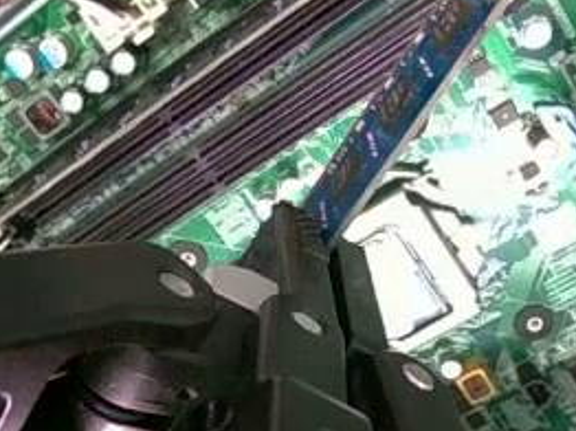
[request] Is the gap between the camera and the spot at (225, 210) smaller than 0.1m?
[reply] No
[request] Along the viewing direction, how far away is the spot at (394, 27)? Use m. Round it.
[reply] 0.23
[request] What's the distance from my viewpoint to the spot at (102, 42)? Use m. Round it.
[reply] 0.22
[request] Give the depth of the spot at (555, 58) relative to the camera. Use m. Round it.
[reply] 0.24
[request] Need to know if the spot at (86, 315) is further from the camera than the spot at (42, 207).
[reply] No
